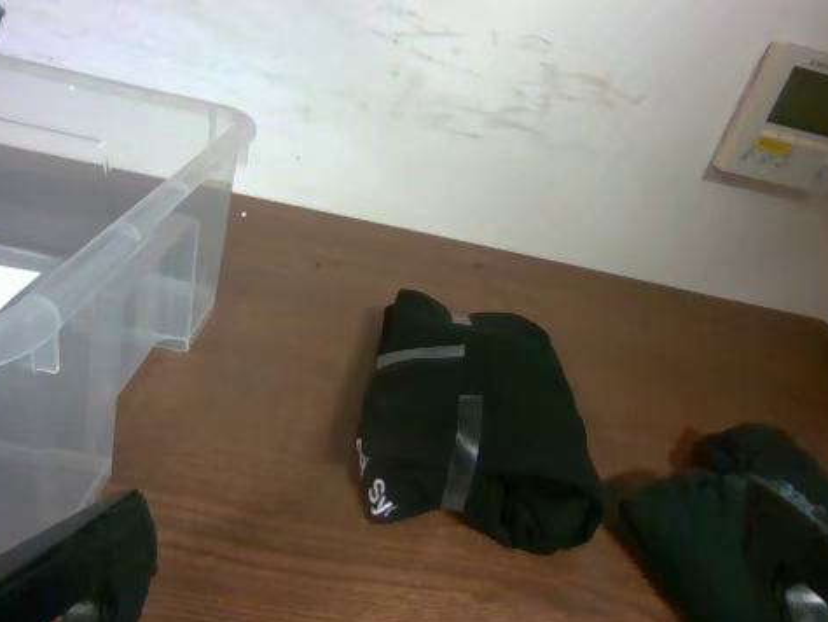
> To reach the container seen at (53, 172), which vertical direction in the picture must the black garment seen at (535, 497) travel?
up
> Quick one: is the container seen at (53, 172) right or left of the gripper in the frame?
left
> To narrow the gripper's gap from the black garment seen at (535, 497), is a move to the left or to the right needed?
right
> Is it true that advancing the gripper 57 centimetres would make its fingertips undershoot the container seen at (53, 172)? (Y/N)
N
